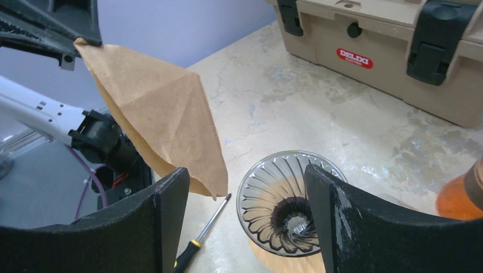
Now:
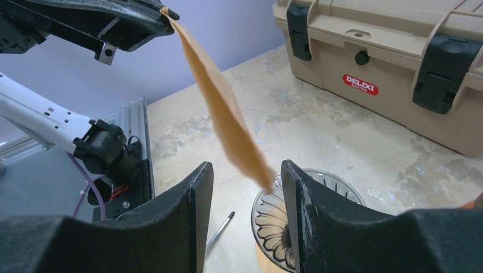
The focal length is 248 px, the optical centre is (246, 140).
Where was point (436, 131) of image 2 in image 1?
[432, 103]
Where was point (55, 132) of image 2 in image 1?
[50, 126]
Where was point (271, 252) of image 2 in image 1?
[255, 235]
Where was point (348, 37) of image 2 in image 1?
[338, 8]
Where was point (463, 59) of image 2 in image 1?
[456, 26]
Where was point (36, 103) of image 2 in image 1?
[28, 98]
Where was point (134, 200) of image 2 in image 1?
[135, 186]
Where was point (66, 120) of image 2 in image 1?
[60, 113]
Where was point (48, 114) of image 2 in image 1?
[40, 108]
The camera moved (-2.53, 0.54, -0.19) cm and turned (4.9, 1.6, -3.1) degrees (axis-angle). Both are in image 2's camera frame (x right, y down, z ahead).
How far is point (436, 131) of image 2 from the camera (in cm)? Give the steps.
Match in image 1: (432, 103)
Lens distortion: small
Corrected for the turn = (432, 103) rotated by (-4.9, -1.6, 3.1) degrees = (421, 135)
Shift in x = 421 − 436 = -15 px
Pixels from centre = 421 − 246 = 175 px
Depth = (focal length × move right − pixels from centre × move ahead) ÷ shift = (248 × (-2.53) − 175 × (-0.19)) ÷ (-15) = (-627.44 − (-33.25)) ÷ (-15) = -594.19 ÷ (-15) = 39.6 cm
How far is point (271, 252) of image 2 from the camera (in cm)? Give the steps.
Match in image 1: (255, 235)
Lens distortion: small
Corrected for the turn = (255, 235) rotated by (-4.9, -1.6, 3.1) degrees = (242, 260)
Shift in x = 242 − 271 = -29 px
Pixels from centre = 242 − 246 = -4 px
Depth = (focal length × move right − pixels from centre × move ahead) ÷ shift = (248 × (-2.53) − (-4) × (-0.19)) ÷ (-29) = (-627.44 − 0.76) ÷ (-29) = -628.2 ÷ (-29) = 21.7 cm
